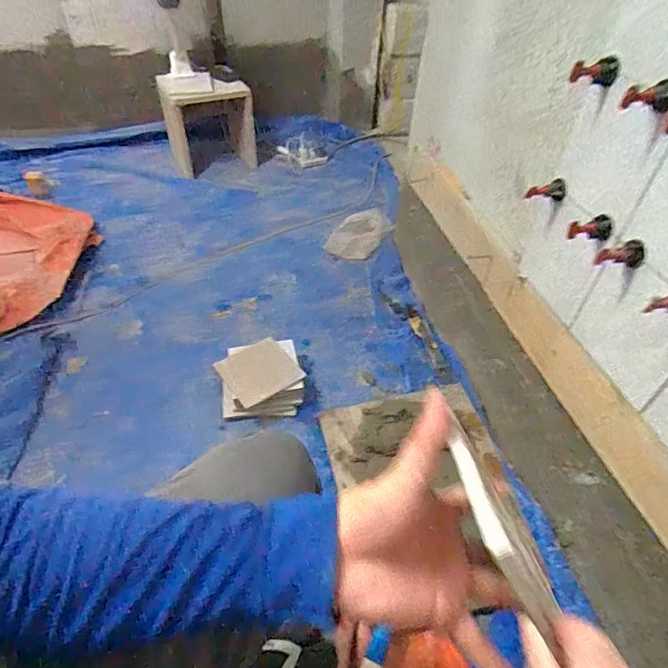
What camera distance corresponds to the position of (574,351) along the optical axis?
0.663 m

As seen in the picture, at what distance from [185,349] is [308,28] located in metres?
1.660

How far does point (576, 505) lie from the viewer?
2.393 feet

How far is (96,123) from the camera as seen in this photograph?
2.116 m

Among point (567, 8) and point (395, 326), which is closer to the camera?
point (567, 8)

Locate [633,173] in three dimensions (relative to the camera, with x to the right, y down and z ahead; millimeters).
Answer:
(347, -185, 524)

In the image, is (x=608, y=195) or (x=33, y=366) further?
(x=33, y=366)

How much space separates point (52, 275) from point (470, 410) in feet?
3.941

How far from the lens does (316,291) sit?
137.7cm

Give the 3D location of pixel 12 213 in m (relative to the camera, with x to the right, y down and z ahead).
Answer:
(-1.114, -0.417, 1.566)

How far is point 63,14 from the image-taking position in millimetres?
1844

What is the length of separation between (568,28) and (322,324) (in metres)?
0.828

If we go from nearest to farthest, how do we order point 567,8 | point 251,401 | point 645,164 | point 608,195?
point 645,164 < point 608,195 < point 567,8 < point 251,401

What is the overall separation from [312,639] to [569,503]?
459 mm

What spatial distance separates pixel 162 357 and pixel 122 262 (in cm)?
44.0

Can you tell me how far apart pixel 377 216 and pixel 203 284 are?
0.603 m

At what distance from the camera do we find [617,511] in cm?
64.9

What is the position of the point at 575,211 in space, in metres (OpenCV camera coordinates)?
(0.331, -0.168, 0.620)

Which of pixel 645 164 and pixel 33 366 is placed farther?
pixel 33 366

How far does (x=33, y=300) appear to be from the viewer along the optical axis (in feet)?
4.064

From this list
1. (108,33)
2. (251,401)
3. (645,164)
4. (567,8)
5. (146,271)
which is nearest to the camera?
(645,164)

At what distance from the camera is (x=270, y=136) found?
2.089 meters

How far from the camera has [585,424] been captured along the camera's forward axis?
0.664 m
